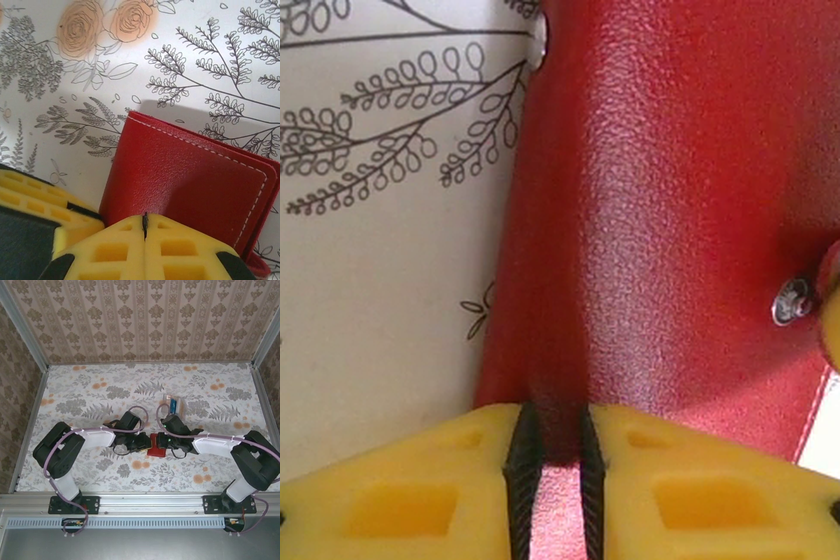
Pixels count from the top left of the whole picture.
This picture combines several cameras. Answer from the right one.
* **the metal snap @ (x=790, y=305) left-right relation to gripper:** right
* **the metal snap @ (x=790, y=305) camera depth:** 11.4 cm
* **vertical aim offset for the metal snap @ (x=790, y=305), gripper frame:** 0.4 cm up
